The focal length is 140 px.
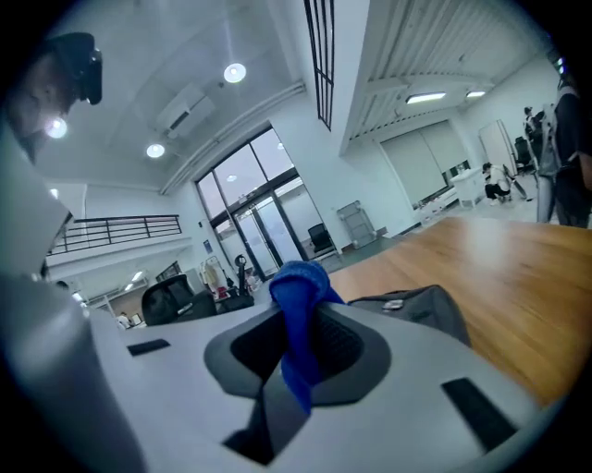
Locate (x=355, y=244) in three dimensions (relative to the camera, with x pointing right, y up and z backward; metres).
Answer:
(1.446, -0.312, -3.298)

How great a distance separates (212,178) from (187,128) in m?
1.953

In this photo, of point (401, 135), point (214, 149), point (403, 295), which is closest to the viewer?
point (403, 295)

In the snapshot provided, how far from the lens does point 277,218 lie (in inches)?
167.08

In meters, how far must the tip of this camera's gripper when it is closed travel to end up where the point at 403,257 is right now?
0.702

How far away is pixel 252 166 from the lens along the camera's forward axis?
4239 millimetres

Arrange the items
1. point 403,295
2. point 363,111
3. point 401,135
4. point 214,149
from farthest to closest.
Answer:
point 214,149 → point 401,135 → point 363,111 → point 403,295

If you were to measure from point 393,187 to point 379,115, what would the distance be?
186.9 centimetres

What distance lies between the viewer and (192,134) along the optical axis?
11.344ft

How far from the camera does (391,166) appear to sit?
3.139 metres

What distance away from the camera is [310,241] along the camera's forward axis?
4.115 meters

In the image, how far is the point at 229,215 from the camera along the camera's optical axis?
175.62 inches

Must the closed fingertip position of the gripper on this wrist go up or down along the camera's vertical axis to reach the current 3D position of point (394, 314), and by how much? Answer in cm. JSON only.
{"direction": "down", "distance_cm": 11.5}

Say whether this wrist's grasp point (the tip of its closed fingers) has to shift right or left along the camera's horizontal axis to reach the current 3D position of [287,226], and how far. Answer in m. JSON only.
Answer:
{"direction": "left", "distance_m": 0.294}

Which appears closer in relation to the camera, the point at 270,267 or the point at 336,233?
the point at 336,233

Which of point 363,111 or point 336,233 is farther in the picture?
point 336,233

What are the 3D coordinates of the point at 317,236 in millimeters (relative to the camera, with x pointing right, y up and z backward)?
(572, -144, -3851)

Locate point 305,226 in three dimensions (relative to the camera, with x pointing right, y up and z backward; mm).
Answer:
(252, 148, -4099)

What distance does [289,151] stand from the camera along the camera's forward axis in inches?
148.23

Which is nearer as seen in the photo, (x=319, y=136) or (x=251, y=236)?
(x=319, y=136)

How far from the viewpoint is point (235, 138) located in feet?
12.557

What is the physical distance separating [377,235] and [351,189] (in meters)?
1.372

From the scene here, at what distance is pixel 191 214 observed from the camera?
449.1cm

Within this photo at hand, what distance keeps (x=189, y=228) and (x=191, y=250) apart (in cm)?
86.3

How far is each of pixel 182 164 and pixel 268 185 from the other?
130.16 inches

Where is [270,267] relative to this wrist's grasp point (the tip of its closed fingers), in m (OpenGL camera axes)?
(-0.863, -1.117, -4.336)

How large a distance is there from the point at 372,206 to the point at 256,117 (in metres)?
4.434
